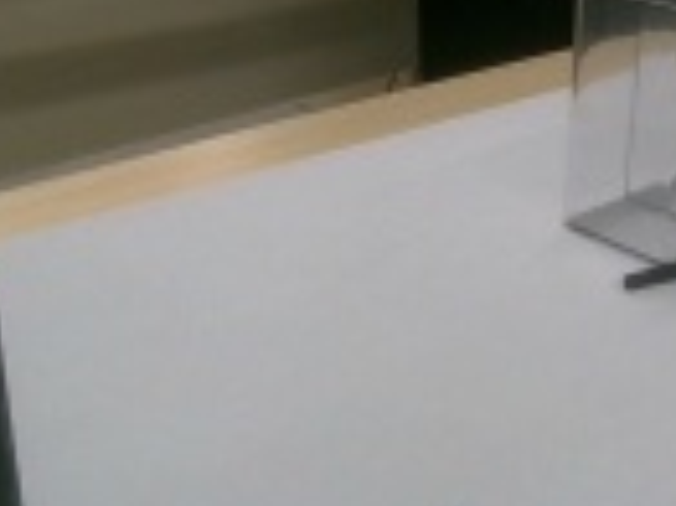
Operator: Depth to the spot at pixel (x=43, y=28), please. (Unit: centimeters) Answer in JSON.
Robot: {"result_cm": 162.1}
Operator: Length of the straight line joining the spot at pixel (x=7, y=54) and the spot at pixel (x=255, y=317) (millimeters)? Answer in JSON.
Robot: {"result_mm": 1314}
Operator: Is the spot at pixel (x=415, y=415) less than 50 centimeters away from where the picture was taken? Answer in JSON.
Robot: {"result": true}
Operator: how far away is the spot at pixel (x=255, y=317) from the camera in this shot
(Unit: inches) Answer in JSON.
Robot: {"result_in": 15.5}
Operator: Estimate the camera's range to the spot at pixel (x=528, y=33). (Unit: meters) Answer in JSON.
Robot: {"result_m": 1.570}
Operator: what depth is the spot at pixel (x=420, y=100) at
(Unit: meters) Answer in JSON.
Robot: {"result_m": 0.671}
